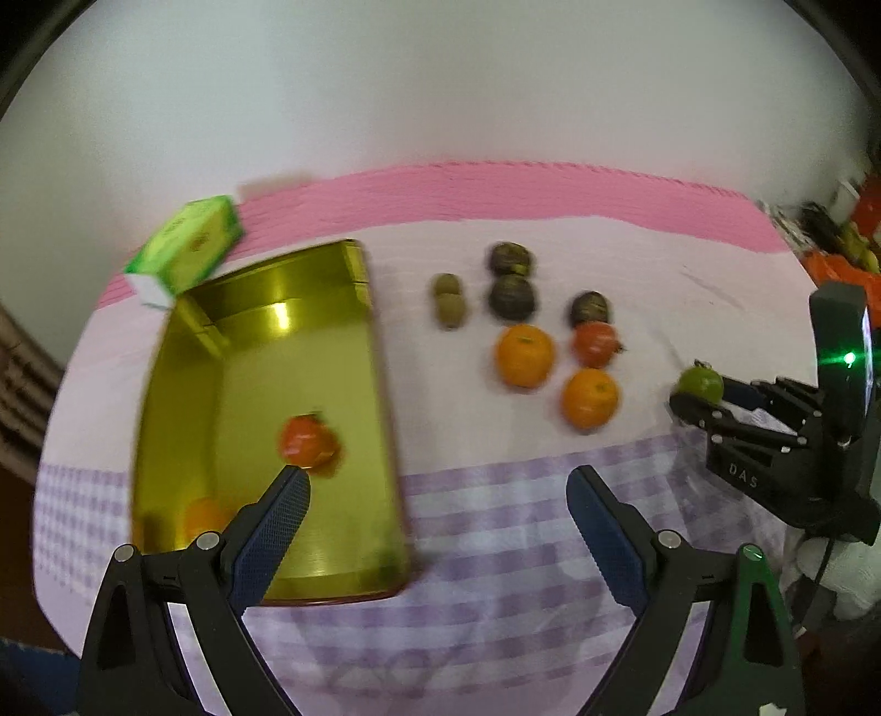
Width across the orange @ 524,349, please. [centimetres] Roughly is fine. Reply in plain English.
4 centimeters
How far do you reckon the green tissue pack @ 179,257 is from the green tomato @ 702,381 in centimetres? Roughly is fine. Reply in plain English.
Approximately 47 centimeters.
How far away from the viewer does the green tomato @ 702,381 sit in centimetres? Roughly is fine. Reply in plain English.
Roughly 18 centimeters.
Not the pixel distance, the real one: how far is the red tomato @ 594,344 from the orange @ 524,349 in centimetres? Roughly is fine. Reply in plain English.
Straight line: 5 centimeters.
